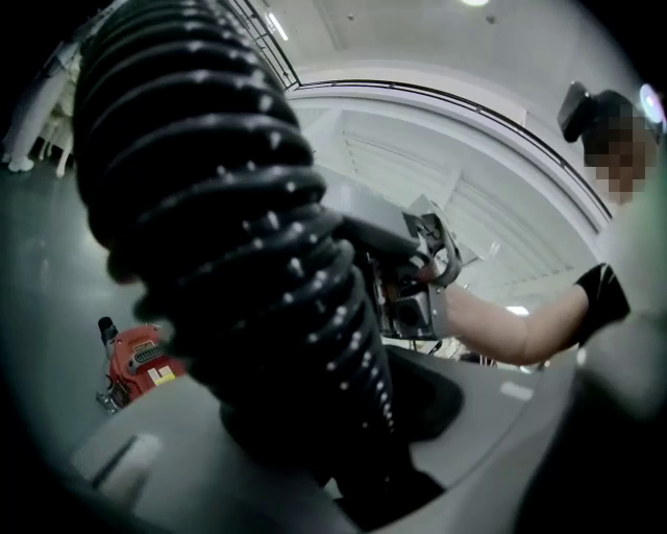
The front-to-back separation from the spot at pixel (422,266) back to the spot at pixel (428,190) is 1.97m.
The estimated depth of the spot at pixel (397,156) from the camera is 1.98m.
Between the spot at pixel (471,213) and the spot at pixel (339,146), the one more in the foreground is the spot at pixel (471,213).
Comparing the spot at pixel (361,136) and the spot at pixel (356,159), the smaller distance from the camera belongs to the spot at pixel (361,136).
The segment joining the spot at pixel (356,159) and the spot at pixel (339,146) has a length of 0.46m.
